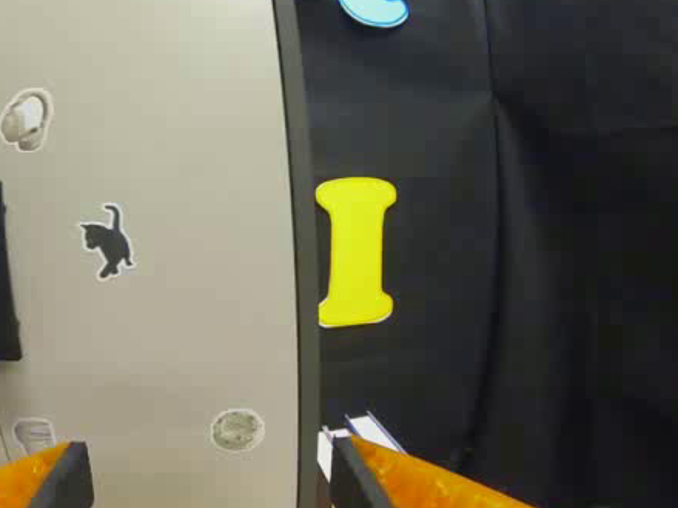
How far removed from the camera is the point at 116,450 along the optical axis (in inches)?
13.26

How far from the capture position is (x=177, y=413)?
1.138 ft

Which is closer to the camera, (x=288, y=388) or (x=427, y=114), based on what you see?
(x=288, y=388)

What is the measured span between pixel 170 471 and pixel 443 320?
0.833 m

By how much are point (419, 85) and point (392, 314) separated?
0.562 metres

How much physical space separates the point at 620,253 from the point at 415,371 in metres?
0.544

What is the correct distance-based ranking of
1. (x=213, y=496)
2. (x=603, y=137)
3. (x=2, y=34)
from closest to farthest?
(x=2, y=34) < (x=213, y=496) < (x=603, y=137)

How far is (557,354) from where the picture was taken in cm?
107.1

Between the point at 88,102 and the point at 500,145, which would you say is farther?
the point at 500,145

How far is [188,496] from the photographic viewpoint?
1.185ft

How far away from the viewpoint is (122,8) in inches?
11.54

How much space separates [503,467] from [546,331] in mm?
397

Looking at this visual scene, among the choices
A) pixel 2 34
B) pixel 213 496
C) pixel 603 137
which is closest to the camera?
pixel 2 34

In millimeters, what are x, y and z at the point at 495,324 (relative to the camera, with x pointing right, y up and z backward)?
(384, -190, -1144)

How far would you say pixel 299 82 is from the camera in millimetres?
339

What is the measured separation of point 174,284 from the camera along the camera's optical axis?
0.332 metres

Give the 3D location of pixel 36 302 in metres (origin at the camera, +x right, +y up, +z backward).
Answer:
(-0.214, -0.043, -0.304)

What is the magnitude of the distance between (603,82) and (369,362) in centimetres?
85.5

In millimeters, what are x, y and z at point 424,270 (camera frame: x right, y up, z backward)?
(189, -41, -1070)

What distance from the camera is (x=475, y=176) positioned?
1.078 metres

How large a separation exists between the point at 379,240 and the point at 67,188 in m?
0.771

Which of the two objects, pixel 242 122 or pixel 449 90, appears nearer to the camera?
pixel 242 122

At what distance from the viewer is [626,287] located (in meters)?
0.929
